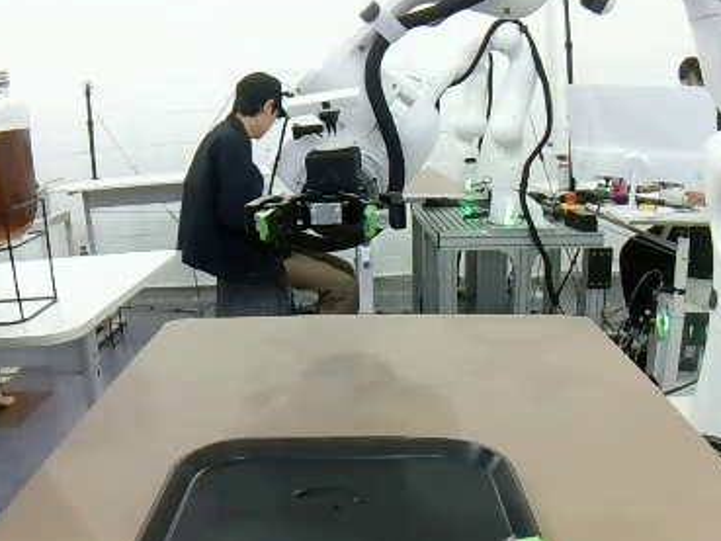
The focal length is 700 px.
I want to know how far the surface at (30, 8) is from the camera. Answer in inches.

148.7 in

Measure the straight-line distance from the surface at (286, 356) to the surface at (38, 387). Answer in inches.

106.1 in

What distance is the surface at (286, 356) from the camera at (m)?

0.817 m

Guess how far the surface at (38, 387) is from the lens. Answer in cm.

305.8 cm

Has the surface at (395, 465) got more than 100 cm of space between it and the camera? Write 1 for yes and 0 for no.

0

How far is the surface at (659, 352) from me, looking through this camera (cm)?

268.2 cm

